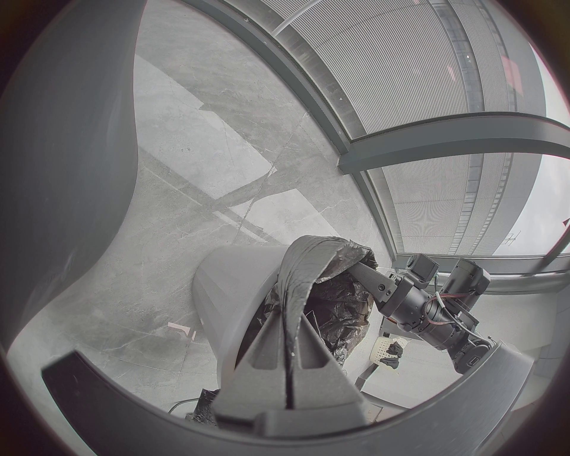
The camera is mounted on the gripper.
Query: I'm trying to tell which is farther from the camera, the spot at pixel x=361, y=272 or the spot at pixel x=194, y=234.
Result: The spot at pixel x=194, y=234
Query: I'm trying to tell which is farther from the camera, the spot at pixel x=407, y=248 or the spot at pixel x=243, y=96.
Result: The spot at pixel x=407, y=248
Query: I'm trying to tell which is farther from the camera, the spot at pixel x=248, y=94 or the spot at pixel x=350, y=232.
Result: The spot at pixel x=350, y=232
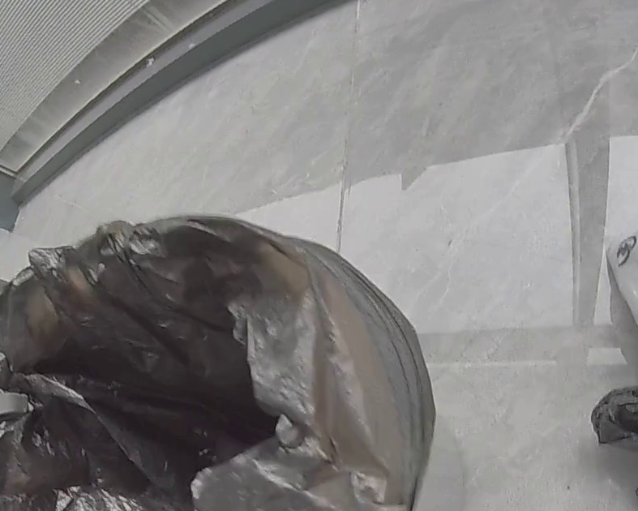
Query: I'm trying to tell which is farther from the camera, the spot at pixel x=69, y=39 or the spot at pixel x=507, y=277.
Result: The spot at pixel x=69, y=39
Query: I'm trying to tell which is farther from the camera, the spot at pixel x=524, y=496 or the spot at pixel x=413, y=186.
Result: The spot at pixel x=413, y=186
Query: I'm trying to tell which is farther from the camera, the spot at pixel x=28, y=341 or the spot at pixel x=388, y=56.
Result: The spot at pixel x=388, y=56
